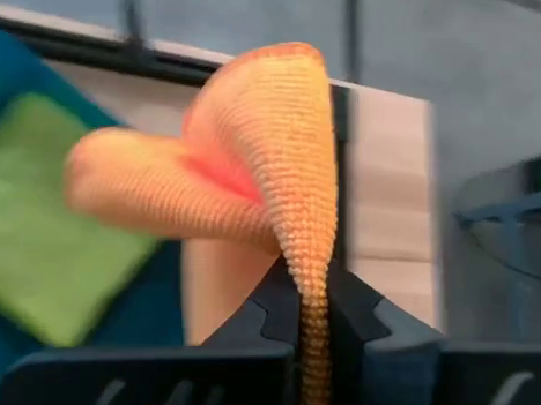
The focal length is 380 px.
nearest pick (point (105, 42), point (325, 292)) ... point (325, 292)
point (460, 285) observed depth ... 141 cm
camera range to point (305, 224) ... 9 cm
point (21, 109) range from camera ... 31 cm
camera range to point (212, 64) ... 37 cm
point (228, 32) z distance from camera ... 134 cm
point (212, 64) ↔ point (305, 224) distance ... 32 cm
